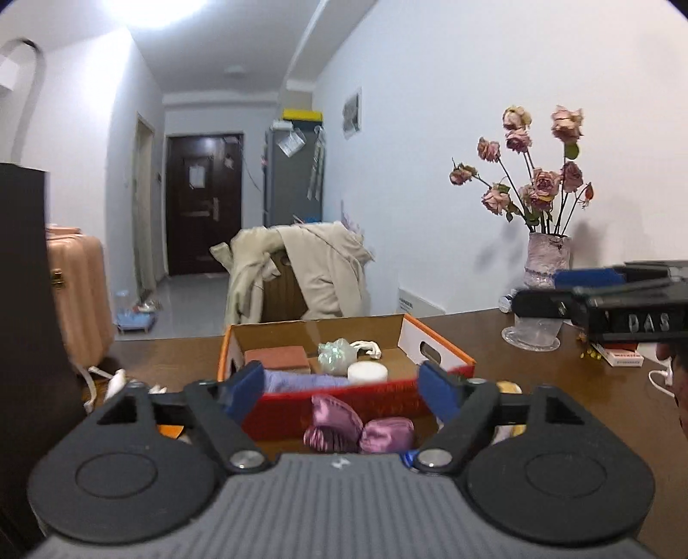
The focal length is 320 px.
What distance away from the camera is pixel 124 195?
2.52 metres

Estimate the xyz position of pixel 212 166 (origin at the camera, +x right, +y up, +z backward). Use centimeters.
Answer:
(-189.3, 174.7, -415.9)

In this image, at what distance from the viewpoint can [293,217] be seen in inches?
120.84

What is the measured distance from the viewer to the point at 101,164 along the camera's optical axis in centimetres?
192.2

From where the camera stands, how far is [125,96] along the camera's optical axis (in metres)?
2.08

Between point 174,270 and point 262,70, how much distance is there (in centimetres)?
302.7

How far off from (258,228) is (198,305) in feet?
7.88

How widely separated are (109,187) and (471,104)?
2.69 metres

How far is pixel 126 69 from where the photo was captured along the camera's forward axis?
190.9cm

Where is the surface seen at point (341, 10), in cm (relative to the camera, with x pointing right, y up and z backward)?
(-0.9, 209.6, -175.9)

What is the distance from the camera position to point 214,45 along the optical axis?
2.37 meters

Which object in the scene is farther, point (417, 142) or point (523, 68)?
point (417, 142)

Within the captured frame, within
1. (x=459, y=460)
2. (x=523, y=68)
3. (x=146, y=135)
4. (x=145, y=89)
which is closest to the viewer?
(x=459, y=460)

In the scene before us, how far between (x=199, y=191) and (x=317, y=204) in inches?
86.32

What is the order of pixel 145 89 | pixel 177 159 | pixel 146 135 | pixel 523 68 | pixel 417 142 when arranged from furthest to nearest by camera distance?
pixel 177 159 → pixel 146 135 → pixel 145 89 → pixel 417 142 → pixel 523 68

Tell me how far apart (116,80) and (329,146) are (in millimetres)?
2108

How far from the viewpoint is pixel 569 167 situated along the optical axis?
1.863ft

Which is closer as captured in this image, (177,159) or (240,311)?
(240,311)

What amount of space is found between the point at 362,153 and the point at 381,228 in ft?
2.00

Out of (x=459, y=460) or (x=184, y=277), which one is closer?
(x=459, y=460)

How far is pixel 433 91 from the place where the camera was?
126.7 centimetres

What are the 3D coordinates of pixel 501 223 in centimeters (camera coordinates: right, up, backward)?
(55.1, 22.0, -100.4)

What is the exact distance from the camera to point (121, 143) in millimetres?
2231
